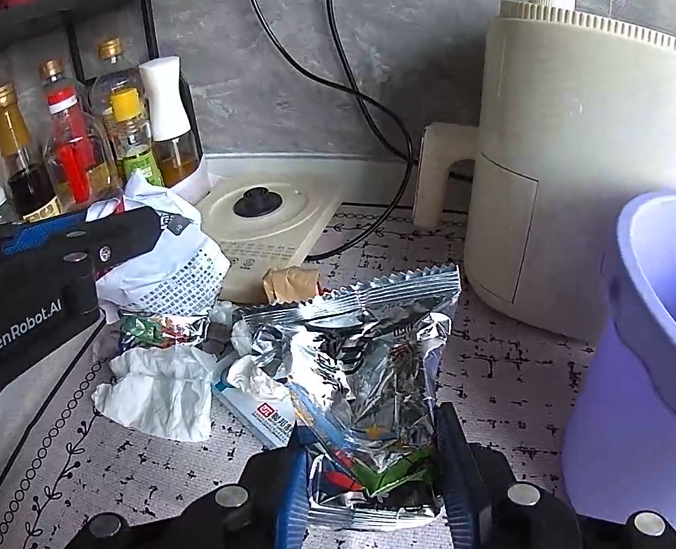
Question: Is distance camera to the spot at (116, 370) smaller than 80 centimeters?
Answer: yes

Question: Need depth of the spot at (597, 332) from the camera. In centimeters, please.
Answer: It's roughly 30.3 centimeters from the lens.

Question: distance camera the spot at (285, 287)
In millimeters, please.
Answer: 316 millimeters, roughly.

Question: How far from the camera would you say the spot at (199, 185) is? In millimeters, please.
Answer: Roughly 551 millimeters from the viewpoint.

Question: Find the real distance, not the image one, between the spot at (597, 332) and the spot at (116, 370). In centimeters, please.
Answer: About 38.9 centimeters apart.

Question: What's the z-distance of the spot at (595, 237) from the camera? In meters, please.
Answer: It's roughly 0.259 meters from the lens.

